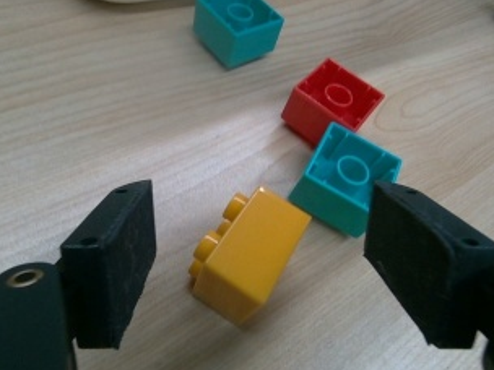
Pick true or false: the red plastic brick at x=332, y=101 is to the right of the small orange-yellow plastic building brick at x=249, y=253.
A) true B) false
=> A
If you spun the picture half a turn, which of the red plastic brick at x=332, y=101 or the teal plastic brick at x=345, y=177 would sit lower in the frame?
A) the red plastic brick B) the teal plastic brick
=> A
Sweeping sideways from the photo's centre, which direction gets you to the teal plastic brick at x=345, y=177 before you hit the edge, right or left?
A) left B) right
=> B
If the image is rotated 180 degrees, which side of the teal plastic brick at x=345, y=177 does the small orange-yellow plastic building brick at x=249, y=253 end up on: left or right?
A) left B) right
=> B
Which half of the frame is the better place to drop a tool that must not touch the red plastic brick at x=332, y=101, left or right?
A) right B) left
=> B
